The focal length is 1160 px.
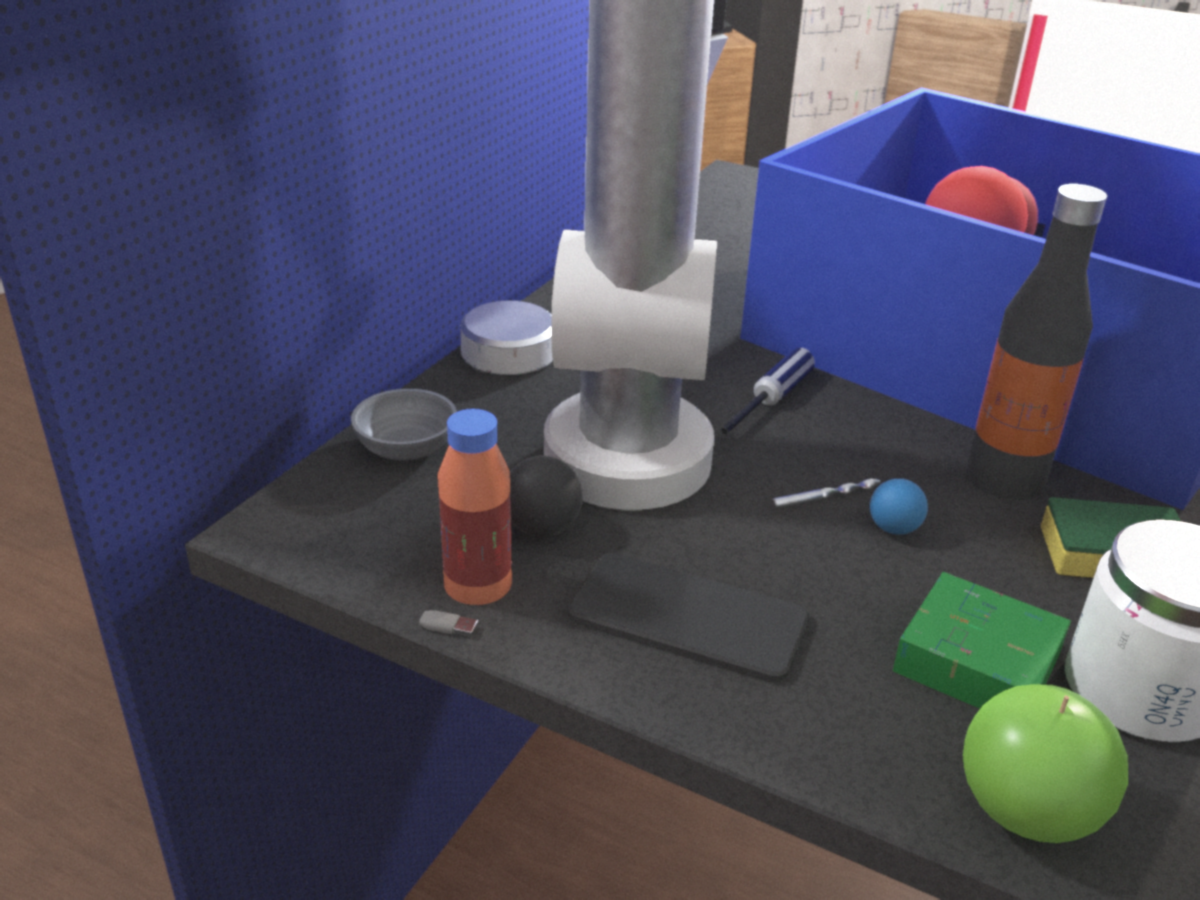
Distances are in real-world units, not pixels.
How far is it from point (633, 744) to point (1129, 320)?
47.8 cm

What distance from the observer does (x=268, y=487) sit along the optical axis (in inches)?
33.71

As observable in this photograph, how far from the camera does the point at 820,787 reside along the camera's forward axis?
63.7 centimetres

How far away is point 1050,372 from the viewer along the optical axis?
0.81 m

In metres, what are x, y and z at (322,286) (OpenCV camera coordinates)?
(-0.238, -0.140, 0.991)

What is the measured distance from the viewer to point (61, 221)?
73.9 centimetres

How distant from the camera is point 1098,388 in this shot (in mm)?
871

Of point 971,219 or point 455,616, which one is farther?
point 971,219

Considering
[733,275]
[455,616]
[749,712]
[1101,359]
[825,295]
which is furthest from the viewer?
[733,275]

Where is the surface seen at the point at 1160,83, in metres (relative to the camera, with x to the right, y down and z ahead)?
(1.042, -0.681, 2.147)

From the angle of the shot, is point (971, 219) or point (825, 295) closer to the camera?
point (971, 219)

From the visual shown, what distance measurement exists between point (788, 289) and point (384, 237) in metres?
0.37

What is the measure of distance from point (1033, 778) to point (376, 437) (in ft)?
1.78

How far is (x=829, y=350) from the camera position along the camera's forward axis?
1015mm

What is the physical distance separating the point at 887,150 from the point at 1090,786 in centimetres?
74.7

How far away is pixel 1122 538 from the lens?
2.186ft

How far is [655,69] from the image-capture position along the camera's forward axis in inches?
27.06
